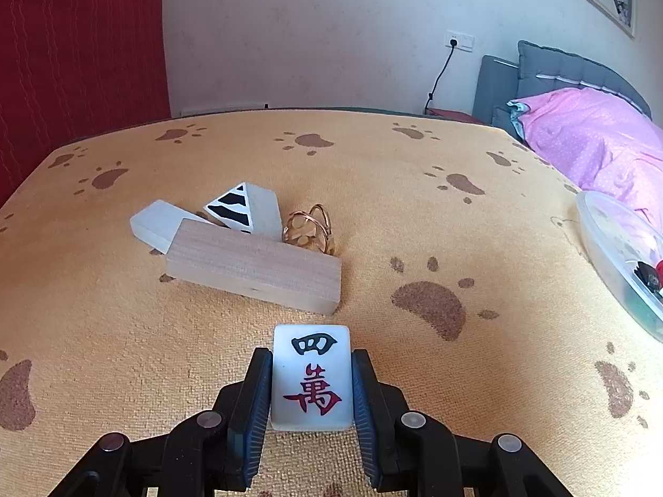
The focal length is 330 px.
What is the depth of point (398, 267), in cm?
19.8
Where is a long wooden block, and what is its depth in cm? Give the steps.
Pixel: (206, 254)
Edge pixels: (170, 245), (340, 289)
Span in pixels = √((340 - 170)² + (289 - 245)²) = 176 px
Physical span ≈ 8.9 cm
Depth = focal length · physical span / span in pixels = 330 · 8.9 / 176 = 16.7 cm
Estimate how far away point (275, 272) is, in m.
0.160
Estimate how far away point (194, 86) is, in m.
1.231
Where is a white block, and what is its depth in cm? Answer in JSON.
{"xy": [312, 357], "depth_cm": 11.5}
